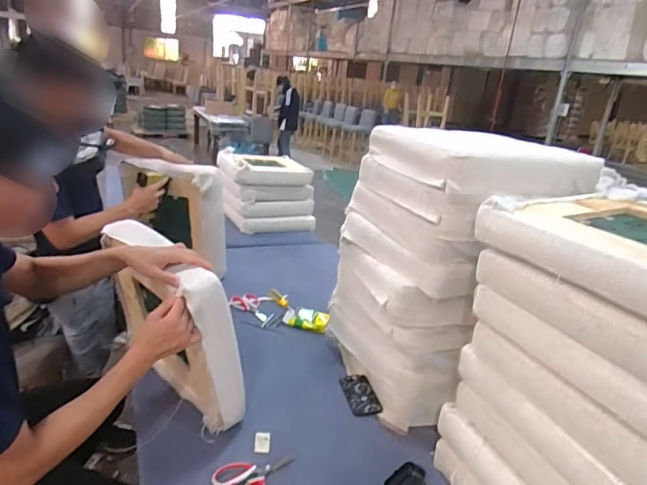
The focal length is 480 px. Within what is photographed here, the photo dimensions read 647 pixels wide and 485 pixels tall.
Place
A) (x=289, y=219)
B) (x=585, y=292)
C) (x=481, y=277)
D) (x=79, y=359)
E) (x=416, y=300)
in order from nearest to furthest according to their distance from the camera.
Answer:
(x=585, y=292), (x=481, y=277), (x=416, y=300), (x=79, y=359), (x=289, y=219)

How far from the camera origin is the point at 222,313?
1.070 metres

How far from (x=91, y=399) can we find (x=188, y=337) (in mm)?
212

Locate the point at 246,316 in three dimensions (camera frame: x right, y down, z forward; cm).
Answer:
(-29.1, 28.0, 179.3)

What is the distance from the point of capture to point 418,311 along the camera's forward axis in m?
1.178

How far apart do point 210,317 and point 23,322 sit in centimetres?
119.3

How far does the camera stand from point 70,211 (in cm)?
159.5

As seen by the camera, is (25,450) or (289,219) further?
(289,219)

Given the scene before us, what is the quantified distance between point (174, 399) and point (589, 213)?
100.8 centimetres

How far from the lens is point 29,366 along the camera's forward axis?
178.9cm

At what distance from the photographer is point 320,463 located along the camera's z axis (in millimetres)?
1124

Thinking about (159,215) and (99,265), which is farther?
(159,215)

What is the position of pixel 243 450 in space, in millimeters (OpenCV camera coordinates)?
(-193, 500, 1139)

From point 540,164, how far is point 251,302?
46.16 inches

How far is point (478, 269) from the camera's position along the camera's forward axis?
3.327 ft

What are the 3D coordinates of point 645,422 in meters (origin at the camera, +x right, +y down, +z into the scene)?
(0.466, 0.261, 0.690)

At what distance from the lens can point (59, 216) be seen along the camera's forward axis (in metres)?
1.550

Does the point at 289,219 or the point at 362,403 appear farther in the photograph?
the point at 289,219

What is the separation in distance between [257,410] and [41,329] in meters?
1.106

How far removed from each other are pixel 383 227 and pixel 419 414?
501 mm

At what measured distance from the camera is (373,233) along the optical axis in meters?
1.345

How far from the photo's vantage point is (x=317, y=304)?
215.2 cm

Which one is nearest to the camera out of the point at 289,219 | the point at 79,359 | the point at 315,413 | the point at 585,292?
the point at 585,292
